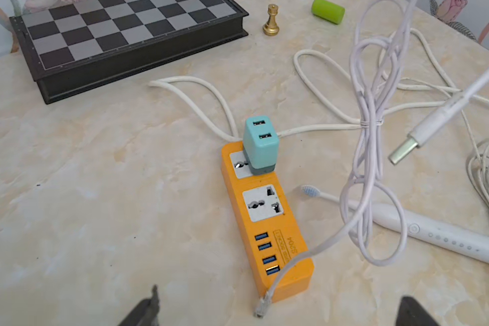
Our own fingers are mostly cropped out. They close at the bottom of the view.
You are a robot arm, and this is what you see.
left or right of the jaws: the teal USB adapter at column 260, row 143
left

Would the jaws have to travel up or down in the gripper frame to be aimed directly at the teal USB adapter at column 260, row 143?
down

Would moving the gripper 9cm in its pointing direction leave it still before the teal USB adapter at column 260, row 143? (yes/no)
yes

